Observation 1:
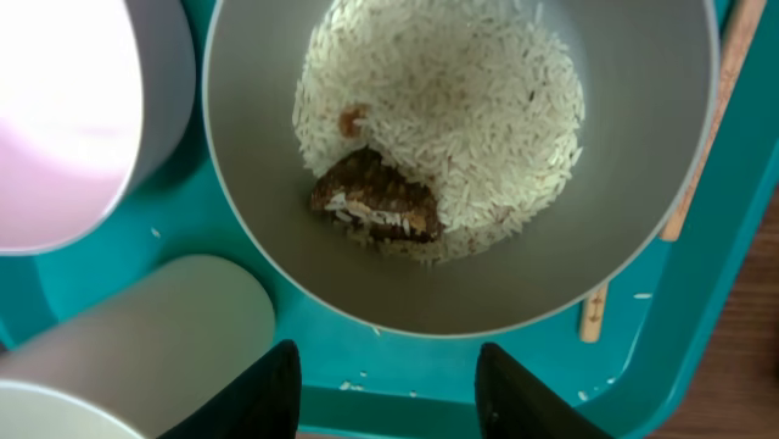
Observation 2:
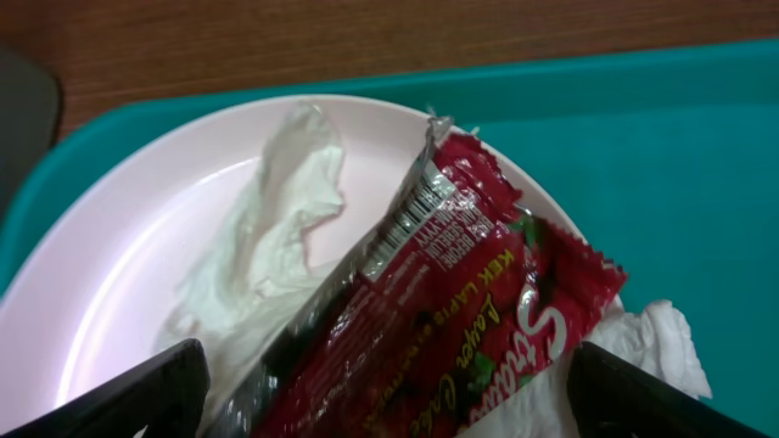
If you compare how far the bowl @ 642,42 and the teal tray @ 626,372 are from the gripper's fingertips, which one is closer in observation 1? The bowl
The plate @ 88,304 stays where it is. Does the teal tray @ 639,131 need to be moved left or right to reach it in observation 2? Left
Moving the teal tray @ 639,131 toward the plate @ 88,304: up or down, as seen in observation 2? Down
